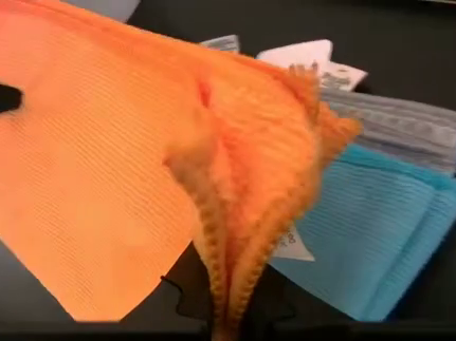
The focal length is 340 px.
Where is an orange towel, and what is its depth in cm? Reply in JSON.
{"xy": [150, 109], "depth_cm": 13.8}
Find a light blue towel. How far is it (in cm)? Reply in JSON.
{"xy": [376, 225], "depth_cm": 13.4}
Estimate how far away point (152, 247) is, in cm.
13.8
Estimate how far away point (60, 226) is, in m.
0.166
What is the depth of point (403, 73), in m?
0.178
